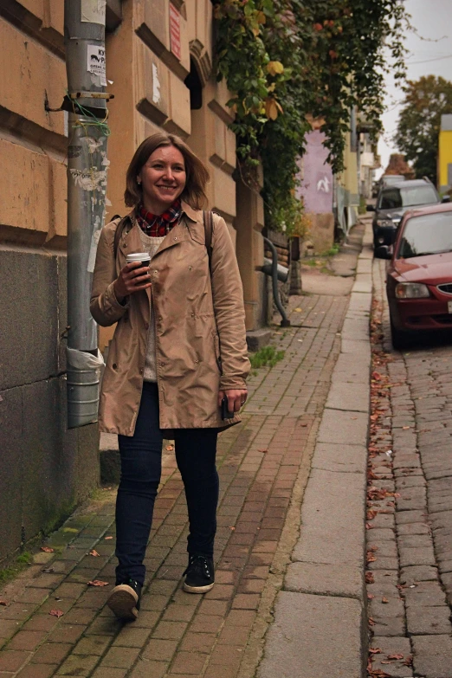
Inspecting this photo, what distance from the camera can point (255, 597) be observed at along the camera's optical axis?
422cm

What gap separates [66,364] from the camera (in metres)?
5.18

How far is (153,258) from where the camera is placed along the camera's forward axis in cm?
403

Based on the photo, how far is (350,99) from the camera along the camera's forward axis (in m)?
15.4

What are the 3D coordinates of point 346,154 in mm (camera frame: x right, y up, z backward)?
(4121, 6293, -35156)

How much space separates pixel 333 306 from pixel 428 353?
16.4 feet

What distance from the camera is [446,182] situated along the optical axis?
58438mm

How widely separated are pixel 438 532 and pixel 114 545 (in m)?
1.70

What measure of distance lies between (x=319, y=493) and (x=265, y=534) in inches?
32.0

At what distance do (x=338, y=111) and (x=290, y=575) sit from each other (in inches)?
462

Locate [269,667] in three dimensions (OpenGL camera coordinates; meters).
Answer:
(0.15, -1.13, -3.54)

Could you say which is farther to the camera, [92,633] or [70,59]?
[70,59]

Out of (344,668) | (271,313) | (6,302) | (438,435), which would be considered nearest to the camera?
(344,668)

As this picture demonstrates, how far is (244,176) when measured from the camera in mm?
12812

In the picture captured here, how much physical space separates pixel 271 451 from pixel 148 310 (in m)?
3.00

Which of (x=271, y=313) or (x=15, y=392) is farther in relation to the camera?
(x=271, y=313)

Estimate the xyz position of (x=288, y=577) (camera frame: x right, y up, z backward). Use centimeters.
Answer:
(27, -103, -446)

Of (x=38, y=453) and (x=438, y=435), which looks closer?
(x=38, y=453)

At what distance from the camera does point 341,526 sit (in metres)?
5.26

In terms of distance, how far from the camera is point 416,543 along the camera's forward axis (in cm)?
524

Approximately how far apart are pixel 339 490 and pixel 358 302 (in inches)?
434

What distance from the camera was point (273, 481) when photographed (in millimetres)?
6035

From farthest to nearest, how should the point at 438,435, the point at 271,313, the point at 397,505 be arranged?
the point at 271,313
the point at 438,435
the point at 397,505
